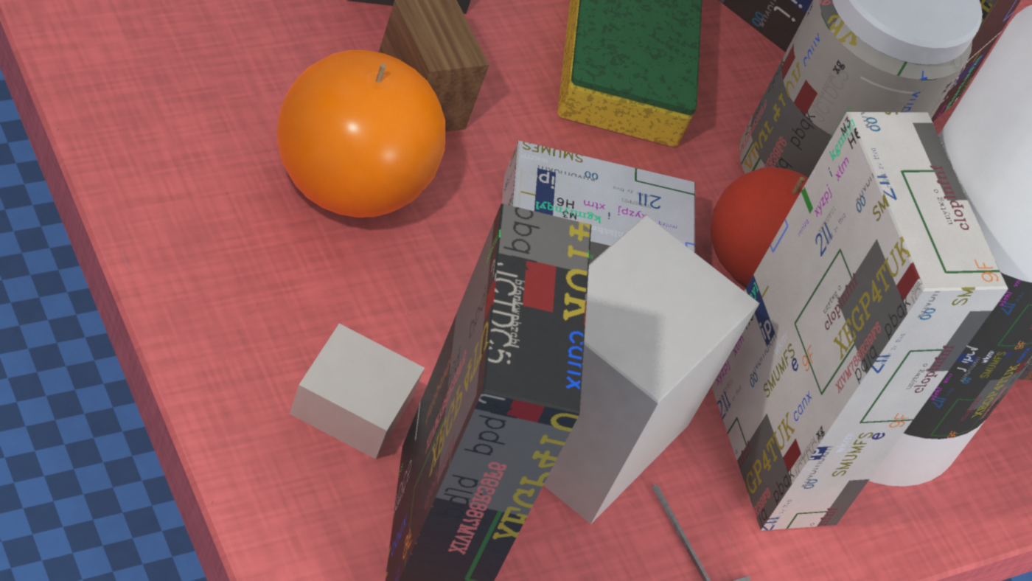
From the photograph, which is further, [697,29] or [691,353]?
[697,29]

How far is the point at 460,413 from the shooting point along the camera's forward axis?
777 millimetres

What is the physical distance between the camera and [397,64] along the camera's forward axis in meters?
0.968

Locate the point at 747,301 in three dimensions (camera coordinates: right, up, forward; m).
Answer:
(0.099, -0.005, 0.899)

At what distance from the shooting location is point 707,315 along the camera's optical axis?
0.888 m

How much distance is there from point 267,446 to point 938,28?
0.366 m

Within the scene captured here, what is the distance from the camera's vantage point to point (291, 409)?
2.999 ft

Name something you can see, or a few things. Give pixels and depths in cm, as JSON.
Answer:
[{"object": "block", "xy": [356, 391], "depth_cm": 90.6}]

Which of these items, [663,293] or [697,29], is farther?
[697,29]

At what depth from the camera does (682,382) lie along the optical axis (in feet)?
2.848

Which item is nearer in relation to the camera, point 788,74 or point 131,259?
point 131,259

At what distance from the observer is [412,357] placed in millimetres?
954

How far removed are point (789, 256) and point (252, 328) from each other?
240mm

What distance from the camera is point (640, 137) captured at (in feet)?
3.533

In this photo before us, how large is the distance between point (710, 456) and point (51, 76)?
359 mm

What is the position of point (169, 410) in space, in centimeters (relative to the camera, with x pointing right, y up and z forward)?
(-14.8, -5.1, 90.2)

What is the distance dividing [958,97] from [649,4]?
0.626 ft

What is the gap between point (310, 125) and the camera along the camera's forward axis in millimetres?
947
